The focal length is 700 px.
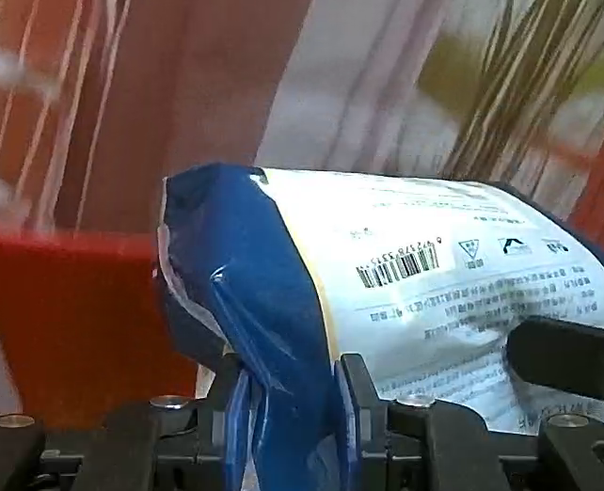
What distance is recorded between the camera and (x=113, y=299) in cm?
27.3

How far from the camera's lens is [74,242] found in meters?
0.256

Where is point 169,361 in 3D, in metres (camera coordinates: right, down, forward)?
(-0.058, 0.052, 0.303)

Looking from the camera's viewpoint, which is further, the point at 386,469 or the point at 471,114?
the point at 471,114

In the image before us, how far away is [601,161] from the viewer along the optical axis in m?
0.552

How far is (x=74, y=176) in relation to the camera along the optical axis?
0.453 m

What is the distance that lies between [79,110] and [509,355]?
33.3 centimetres

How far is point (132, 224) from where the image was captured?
0.496 m

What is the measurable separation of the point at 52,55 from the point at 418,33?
234 mm

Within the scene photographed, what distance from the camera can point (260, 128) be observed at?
0.465m

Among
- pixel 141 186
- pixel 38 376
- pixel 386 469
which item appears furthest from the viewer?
pixel 141 186

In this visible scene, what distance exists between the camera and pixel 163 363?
0.303 metres

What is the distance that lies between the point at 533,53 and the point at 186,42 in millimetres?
245

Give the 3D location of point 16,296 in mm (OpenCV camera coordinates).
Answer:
(-112, 21, 259)

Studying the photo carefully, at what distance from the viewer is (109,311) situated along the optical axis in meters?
0.276

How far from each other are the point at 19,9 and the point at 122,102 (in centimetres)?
9.1

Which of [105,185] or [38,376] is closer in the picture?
[38,376]

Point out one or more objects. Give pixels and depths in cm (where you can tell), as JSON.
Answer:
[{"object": "puffy blue-and-white plastic snack pouch", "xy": [395, 284]}, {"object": "red cardboard box", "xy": [61, 322], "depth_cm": 27.2}]
